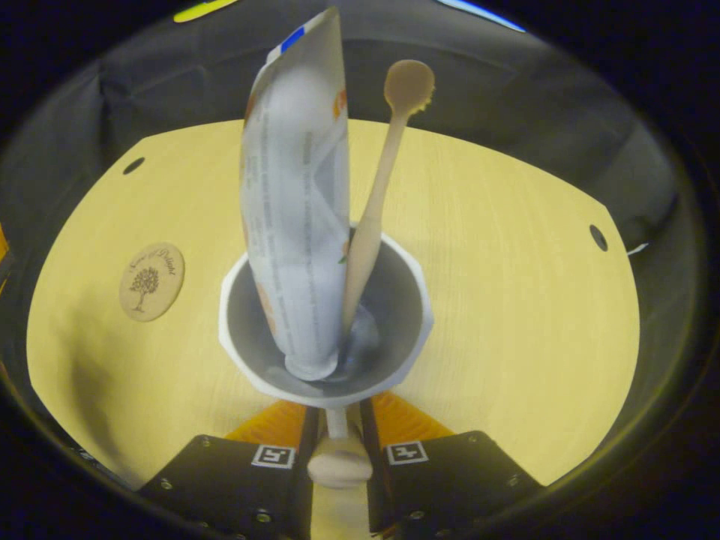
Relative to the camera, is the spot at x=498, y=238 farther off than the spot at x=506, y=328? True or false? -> True.
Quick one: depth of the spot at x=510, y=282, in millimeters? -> 209 millimeters.
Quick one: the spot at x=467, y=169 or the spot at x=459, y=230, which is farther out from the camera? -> The spot at x=467, y=169.
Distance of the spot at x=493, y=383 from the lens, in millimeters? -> 162 millimeters.
